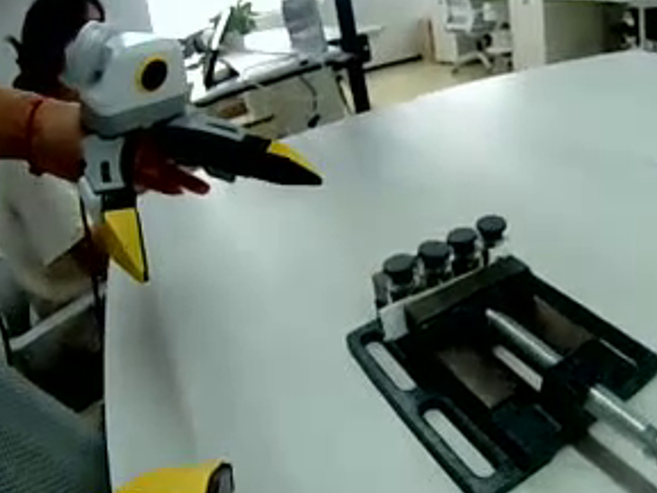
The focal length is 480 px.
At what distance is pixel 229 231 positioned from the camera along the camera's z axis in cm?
51.9

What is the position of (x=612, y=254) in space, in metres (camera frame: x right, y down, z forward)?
(0.217, 0.007, 0.327)

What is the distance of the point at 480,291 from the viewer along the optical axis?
0.27 meters

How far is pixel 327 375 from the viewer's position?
0.992 feet

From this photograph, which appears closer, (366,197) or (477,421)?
(477,421)

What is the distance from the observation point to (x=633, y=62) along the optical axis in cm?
83.9

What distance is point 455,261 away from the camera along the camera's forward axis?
11.35 inches

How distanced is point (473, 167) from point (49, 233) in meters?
0.76

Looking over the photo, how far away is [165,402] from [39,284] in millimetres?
731

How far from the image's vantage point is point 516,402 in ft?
0.71

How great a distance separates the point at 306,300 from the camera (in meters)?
0.38

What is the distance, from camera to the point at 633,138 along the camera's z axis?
0.50m

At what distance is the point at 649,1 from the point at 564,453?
3742 mm

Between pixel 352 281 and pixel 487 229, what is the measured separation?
132 millimetres

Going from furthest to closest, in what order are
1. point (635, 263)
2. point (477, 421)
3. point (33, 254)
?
1. point (33, 254)
2. point (635, 263)
3. point (477, 421)

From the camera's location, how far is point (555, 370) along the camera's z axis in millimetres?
204

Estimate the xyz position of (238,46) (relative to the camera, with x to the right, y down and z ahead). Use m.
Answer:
(-0.619, -1.245, 2.871)

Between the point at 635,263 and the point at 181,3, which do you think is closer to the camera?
the point at 635,263

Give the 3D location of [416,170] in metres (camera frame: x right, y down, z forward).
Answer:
(0.100, -0.088, 0.547)

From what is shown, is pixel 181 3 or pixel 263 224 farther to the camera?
pixel 181 3

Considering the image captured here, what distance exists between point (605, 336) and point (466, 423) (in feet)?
0.35

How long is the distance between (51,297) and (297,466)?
83.7 cm

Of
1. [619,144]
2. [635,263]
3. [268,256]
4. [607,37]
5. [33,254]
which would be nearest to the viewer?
[635,263]
